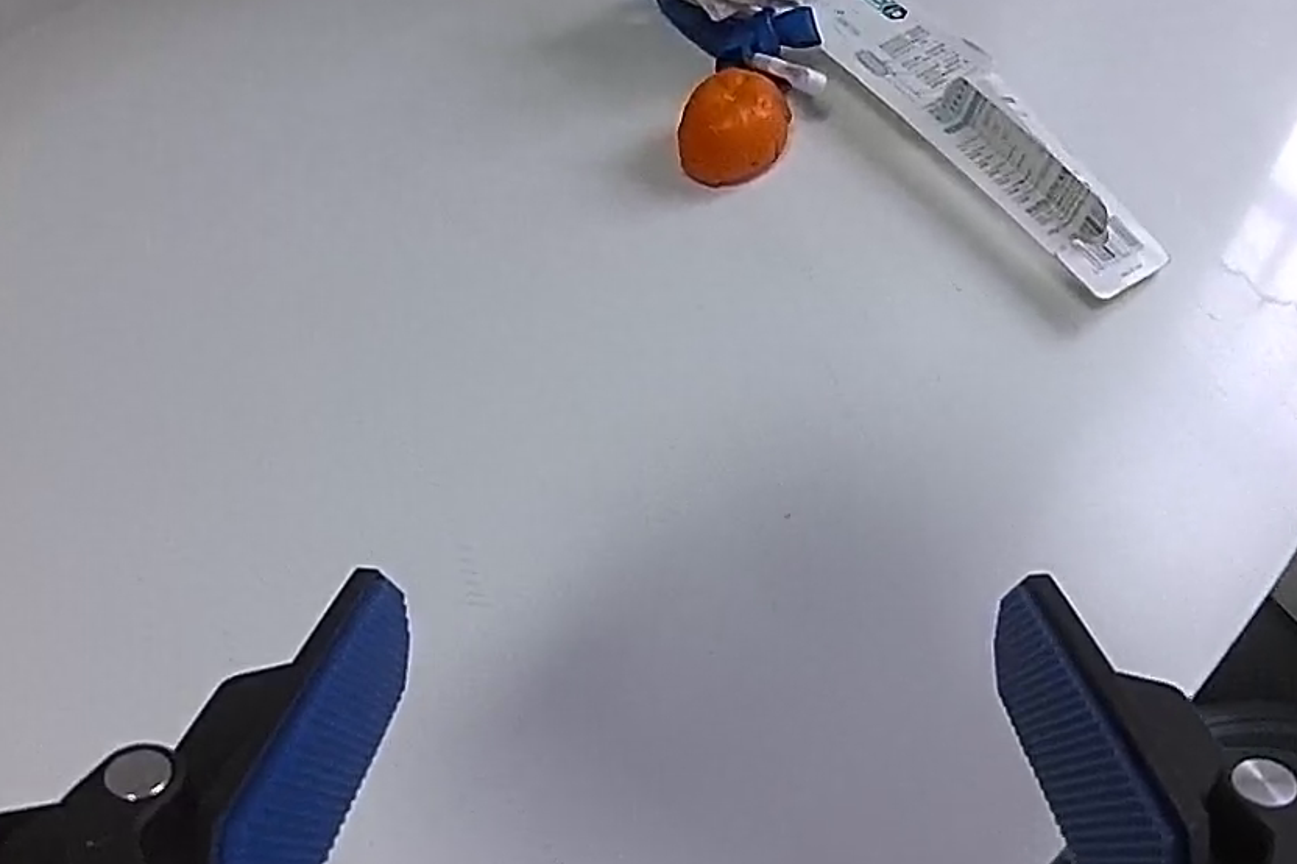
If the robot finishes with the orange peel and moves on to the long flat package, is its sideways motion in the image to the right or left?
Right.
If this photo were mirrored horizontally, which would appear on the left, the long flat package or the orange peel?
The long flat package.
